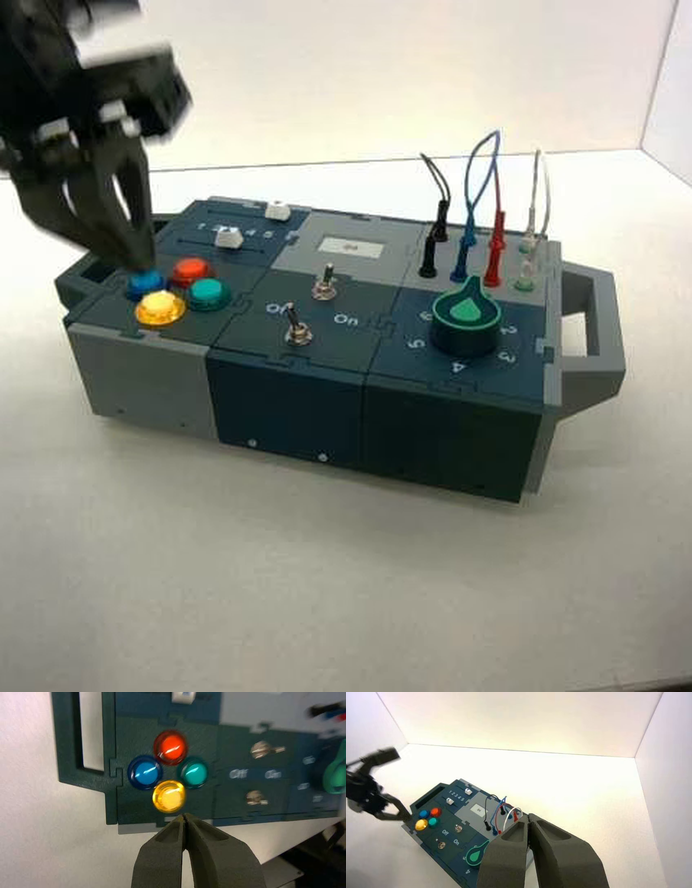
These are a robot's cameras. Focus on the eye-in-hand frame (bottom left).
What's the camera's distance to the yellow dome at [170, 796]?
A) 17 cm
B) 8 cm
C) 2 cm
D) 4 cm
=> A) 17 cm
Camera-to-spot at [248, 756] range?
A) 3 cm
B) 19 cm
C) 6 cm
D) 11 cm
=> B) 19 cm
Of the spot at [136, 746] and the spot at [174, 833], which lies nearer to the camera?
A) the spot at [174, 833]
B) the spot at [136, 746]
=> A) the spot at [174, 833]
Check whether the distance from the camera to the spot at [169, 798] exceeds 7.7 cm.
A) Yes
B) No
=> A) Yes
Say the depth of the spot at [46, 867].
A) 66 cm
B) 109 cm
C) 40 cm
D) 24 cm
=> D) 24 cm
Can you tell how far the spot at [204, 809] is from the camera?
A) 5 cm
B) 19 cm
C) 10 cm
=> B) 19 cm
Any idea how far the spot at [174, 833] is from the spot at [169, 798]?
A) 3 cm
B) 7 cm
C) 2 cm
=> B) 7 cm
